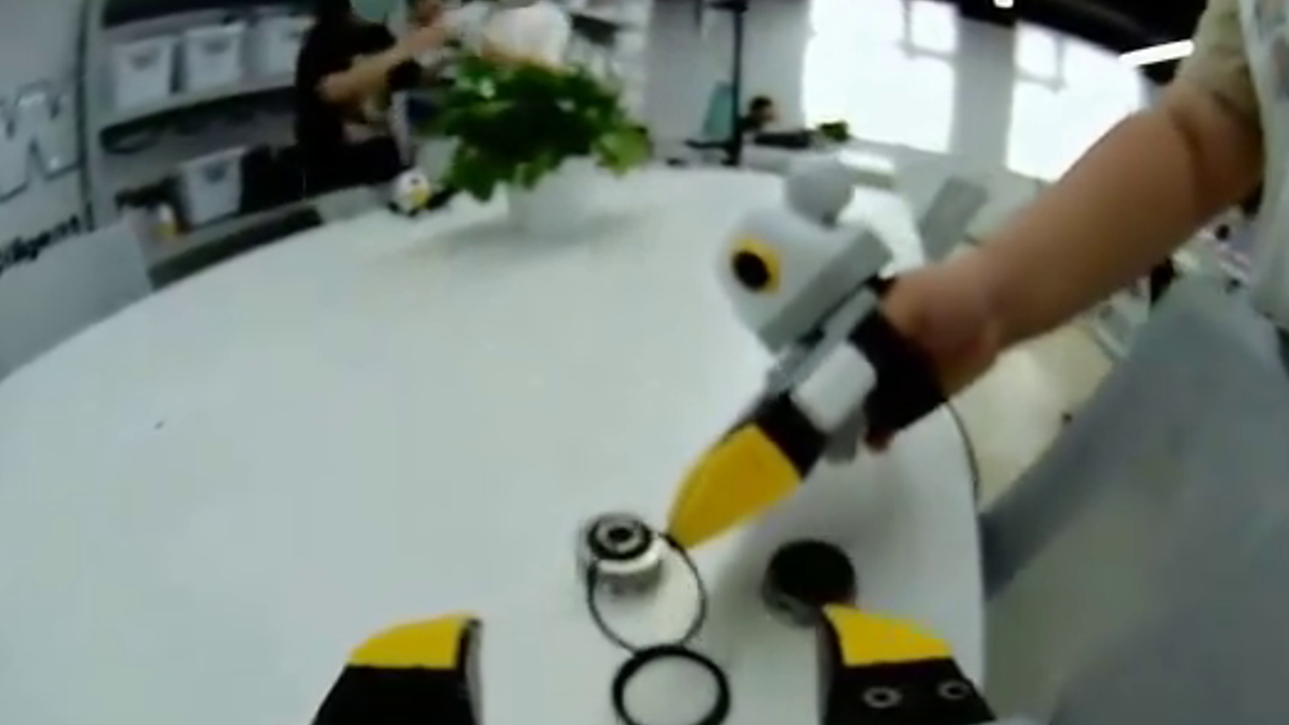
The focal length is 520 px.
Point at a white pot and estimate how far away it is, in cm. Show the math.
Pixel: (555, 208)
Edge pixels: (516, 225), (597, 184)
Span in pixels = √((597 - 516)² + (225 - 184)²) = 91 px
True span ≈ 14.8 cm
Depth = focal length × true span / span in pixels = 520 × 14.8 / 91 = 84.6 cm
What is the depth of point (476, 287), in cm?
59.8
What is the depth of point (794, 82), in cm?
428.8
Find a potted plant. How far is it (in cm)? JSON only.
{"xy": [533, 129], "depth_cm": 69.3}
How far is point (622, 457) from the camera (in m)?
0.318
